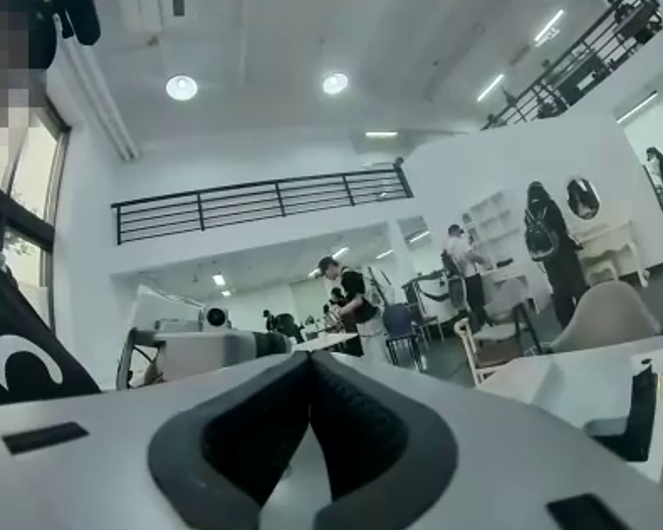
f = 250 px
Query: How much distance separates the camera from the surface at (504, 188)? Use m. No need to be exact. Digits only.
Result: 3.4
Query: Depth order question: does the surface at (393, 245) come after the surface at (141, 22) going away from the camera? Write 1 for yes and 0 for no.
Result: 1
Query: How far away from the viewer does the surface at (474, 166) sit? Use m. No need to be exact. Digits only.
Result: 3.7
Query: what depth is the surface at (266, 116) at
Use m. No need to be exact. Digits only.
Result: 4.8
